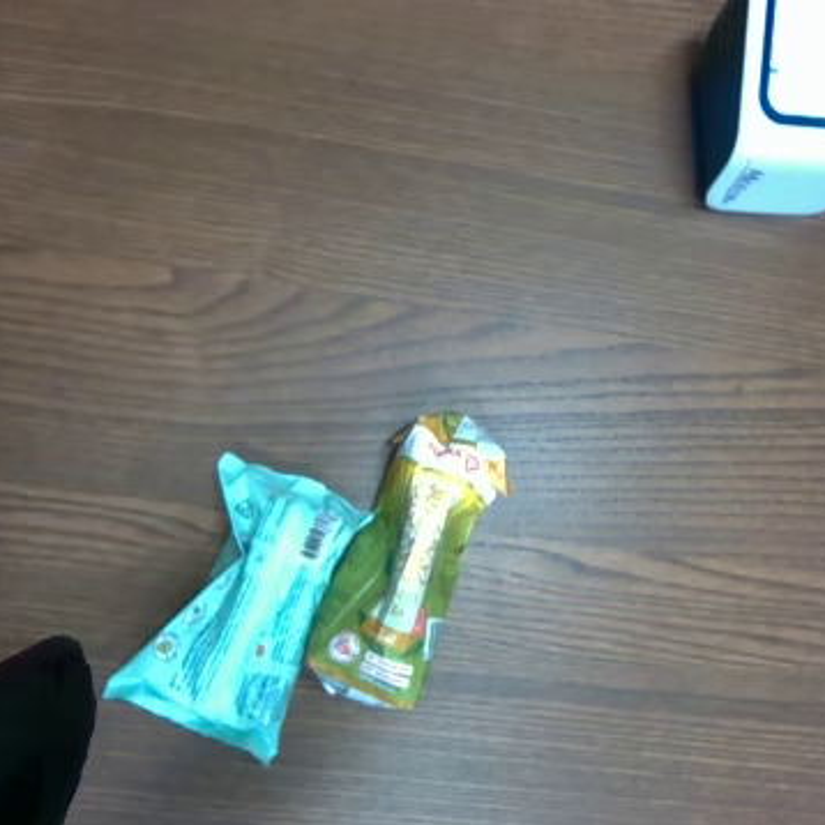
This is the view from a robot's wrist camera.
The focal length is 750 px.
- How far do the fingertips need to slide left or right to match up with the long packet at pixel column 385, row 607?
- 41 mm to the left
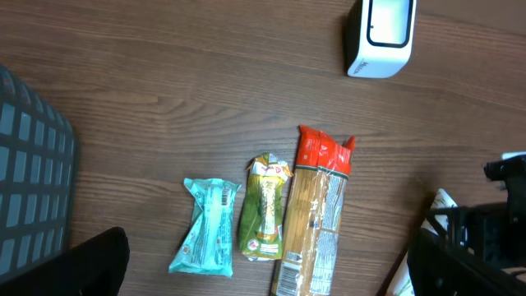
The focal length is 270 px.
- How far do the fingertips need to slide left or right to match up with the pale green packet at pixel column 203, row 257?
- 77 mm to the left
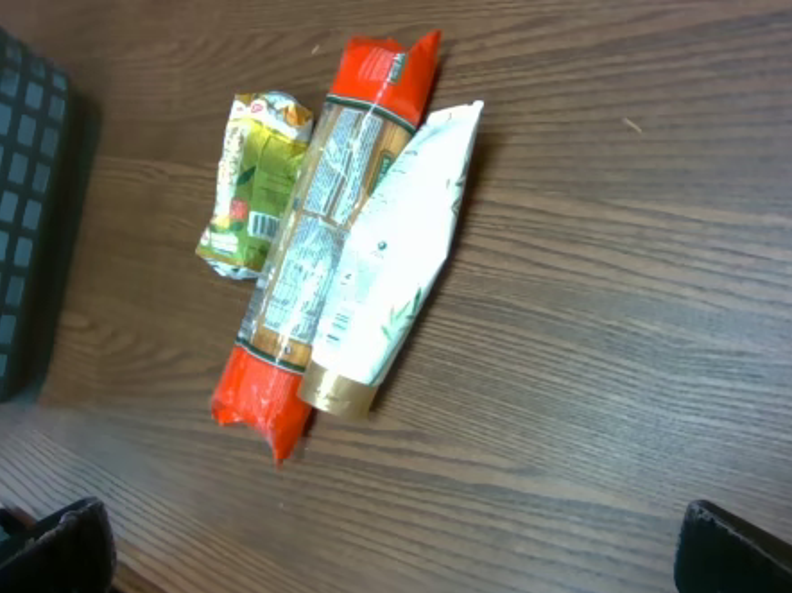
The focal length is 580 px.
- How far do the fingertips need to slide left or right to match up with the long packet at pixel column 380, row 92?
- 10 mm to the left
